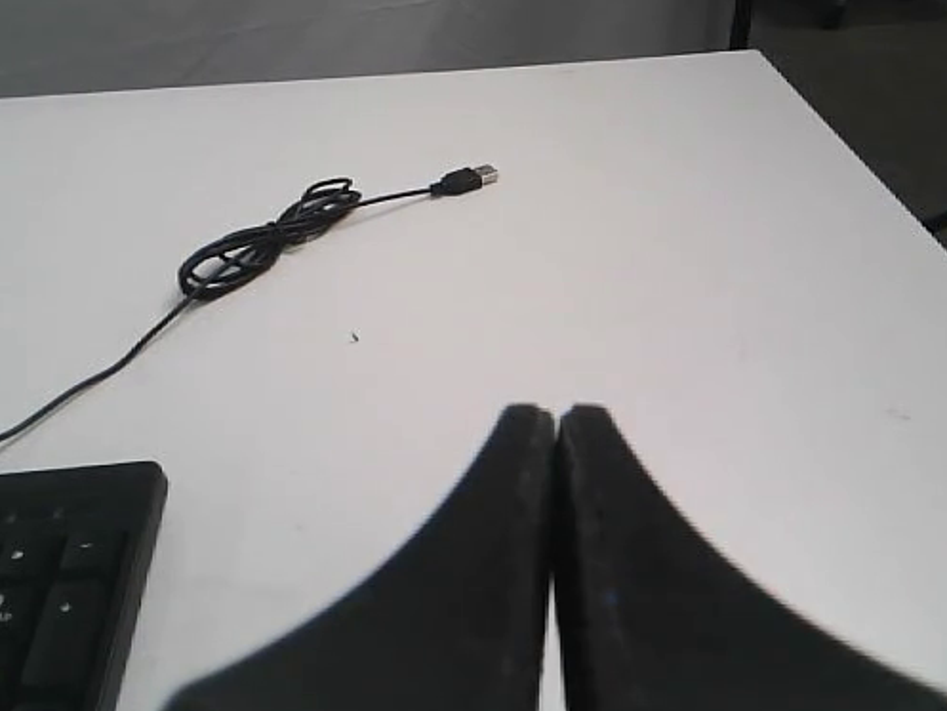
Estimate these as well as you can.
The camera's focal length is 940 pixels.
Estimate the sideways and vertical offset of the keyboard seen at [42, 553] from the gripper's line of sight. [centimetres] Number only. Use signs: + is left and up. 15, -11
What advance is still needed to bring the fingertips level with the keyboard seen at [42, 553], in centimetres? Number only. 14
